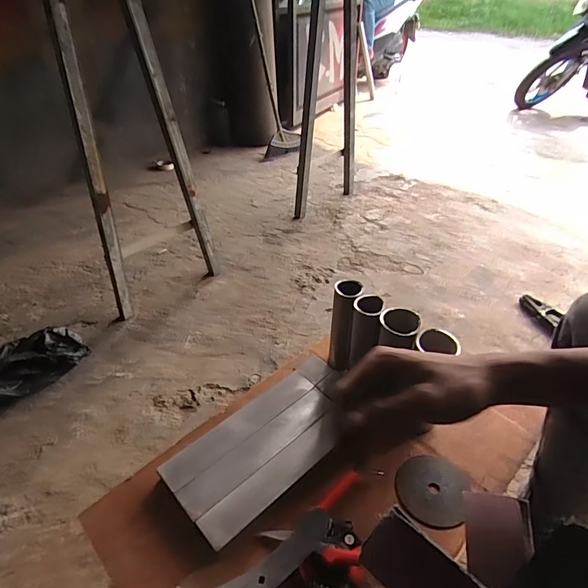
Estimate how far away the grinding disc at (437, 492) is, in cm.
58.3
